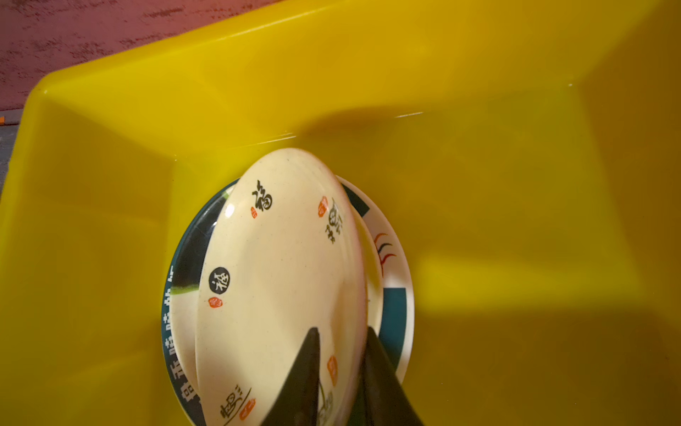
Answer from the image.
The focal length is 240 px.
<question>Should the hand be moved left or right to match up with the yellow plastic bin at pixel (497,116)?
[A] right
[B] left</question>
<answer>[A] right</answer>
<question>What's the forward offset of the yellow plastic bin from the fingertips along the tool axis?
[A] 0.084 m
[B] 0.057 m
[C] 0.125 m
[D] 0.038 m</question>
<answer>[C] 0.125 m</answer>
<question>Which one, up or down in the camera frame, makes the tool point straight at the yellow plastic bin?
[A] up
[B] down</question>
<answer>[A] up</answer>
